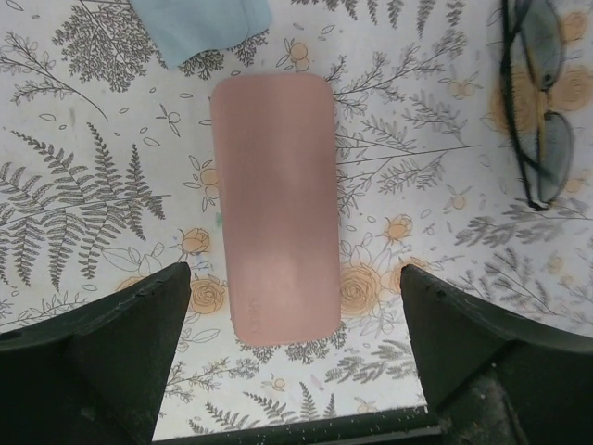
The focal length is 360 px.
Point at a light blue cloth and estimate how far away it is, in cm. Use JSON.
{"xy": [183, 28], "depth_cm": 20.7}
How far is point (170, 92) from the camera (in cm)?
21.7
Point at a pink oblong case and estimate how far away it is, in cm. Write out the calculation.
Location: (272, 120)
Endpoints: (270, 75), (288, 343)
Apparent size = sqrt((288 - 270)^2 + (343 - 75)^2) = 269 px
True size: about 16.0 cm
Depth = focal length * true size / apparent size = 360 * 16.0 / 269 = 21.4 cm
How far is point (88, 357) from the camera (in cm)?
7.9
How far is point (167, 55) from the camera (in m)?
0.211
